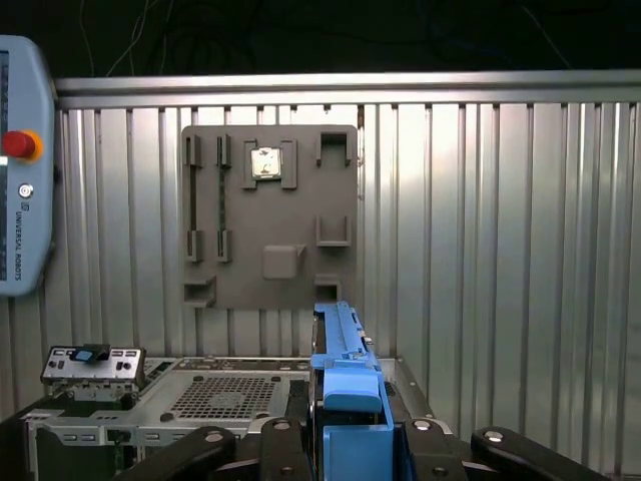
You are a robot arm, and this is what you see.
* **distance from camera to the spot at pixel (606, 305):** 0.47 m
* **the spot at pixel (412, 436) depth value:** 0.11 m
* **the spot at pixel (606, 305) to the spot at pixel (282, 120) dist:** 0.45 m
